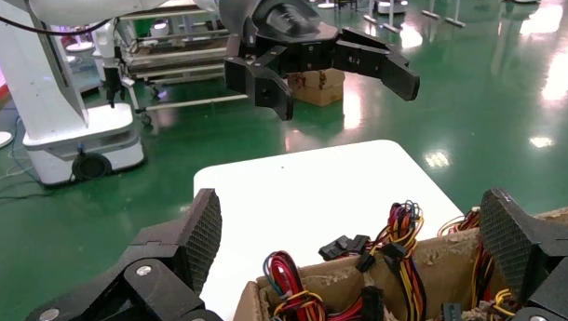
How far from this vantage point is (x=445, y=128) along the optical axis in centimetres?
232.6

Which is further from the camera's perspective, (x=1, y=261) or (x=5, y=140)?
(x=5, y=140)

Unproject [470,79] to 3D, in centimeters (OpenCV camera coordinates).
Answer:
(139.7, -60.8, 294.2)

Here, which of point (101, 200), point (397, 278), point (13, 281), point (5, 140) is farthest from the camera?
point (5, 140)

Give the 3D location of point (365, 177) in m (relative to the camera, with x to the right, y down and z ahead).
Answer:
(0.206, 0.042, 1.010)

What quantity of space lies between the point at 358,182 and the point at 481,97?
2.099 m

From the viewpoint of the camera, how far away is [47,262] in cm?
153.6

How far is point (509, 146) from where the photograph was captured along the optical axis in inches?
82.59

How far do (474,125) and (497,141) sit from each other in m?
0.225

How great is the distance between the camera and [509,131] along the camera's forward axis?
222.8cm

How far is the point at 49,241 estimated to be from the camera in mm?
1639

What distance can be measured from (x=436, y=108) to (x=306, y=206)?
195.8 centimetres

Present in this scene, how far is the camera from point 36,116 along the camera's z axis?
1.652 meters

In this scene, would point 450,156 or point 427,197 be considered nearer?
point 427,197

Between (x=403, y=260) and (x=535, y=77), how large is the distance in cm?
312.2

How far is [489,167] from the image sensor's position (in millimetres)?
1946

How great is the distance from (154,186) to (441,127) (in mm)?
1630

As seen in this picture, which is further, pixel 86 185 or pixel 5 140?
pixel 5 140

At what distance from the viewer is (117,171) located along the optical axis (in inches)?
81.06

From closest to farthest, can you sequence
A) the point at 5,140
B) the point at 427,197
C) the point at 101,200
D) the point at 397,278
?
the point at 397,278 → the point at 427,197 → the point at 101,200 → the point at 5,140

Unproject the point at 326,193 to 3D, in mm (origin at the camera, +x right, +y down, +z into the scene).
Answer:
(103, 80, 966)

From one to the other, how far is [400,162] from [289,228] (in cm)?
38.3

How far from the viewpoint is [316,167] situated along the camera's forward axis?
1.067 metres
